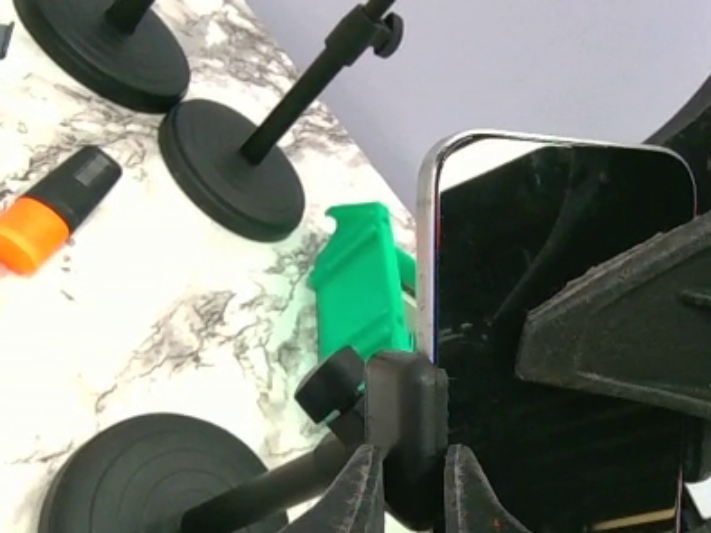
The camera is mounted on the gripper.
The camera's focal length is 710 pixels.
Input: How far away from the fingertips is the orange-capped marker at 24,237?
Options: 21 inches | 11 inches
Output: 11 inches
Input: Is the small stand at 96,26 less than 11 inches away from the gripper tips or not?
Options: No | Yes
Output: No
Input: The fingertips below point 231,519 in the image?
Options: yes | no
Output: no
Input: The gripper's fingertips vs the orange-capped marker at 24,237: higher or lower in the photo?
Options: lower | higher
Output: lower
